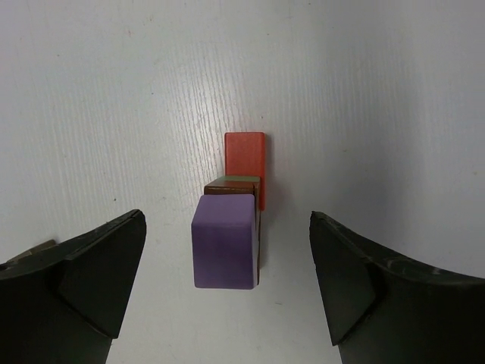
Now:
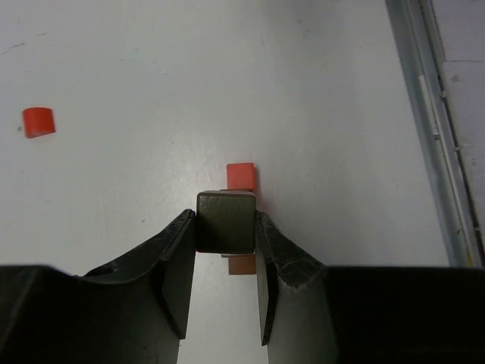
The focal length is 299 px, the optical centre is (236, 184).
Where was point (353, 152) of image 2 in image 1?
[413, 119]
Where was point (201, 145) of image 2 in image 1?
[191, 98]
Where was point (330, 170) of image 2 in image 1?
[374, 144]
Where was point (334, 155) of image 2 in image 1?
[384, 123]
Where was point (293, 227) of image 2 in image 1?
hidden
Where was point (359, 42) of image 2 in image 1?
out of view
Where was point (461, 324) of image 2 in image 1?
on the gripper
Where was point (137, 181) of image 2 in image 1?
[106, 147]
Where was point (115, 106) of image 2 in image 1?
[70, 36]
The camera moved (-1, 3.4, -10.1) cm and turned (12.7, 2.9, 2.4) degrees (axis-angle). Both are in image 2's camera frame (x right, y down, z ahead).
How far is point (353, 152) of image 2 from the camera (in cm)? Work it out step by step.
Same point in image 1: (413, 119)
Lens distortion: small
With the camera's turn undone = (413, 119) rotated by (-12.7, -2.9, -2.4) degrees = (388, 180)
Shift in x = 388 - 353 = 35 px
Pixels from centre = 388 - 236 = 152 px
Depth = (focal length * move right - pixels from centre * move ahead) / shift = (299 * (-1) - 152 * (-10.1)) / 35 = (-299 - (-1535.2)) / 35 = 1236.2 / 35 = 35.3 cm
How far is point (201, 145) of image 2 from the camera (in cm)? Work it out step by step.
Same point in image 1: (191, 98)
Lens distortion: small
With the camera's turn undone = (191, 98) rotated by (-12.7, -2.9, -2.4) degrees = (175, 168)
Shift in x = 175 - 201 = -26 px
Pixels from centre = 175 - 236 = -61 px
Depth = (focal length * move right - pixels from centre * move ahead) / shift = (299 * (-1) - (-61) * (-10.1)) / (-26) = (-299 - 616.1) / (-26) = -915.1 / (-26) = 35.2 cm
